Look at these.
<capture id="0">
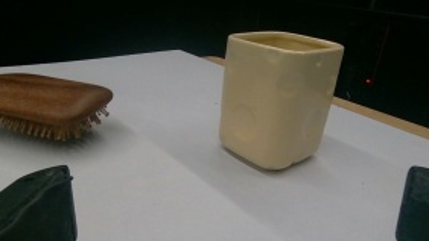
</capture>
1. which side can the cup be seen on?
right
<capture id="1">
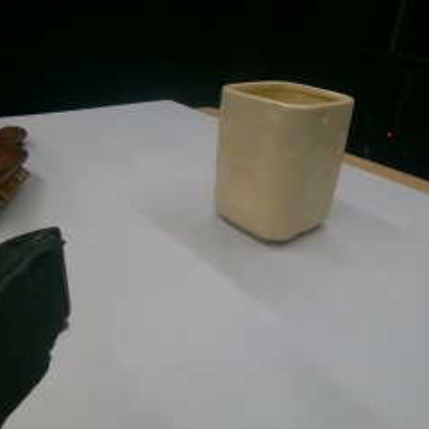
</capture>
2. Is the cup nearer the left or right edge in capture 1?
right
